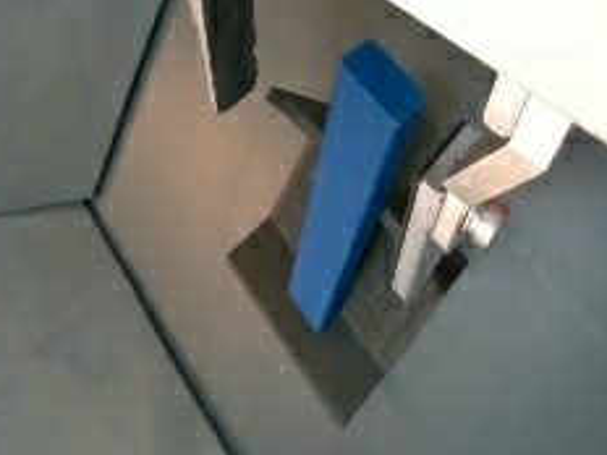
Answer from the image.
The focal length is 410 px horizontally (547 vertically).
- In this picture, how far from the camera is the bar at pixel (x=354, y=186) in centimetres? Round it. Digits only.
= 18
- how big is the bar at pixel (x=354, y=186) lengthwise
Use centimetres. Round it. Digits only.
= 15
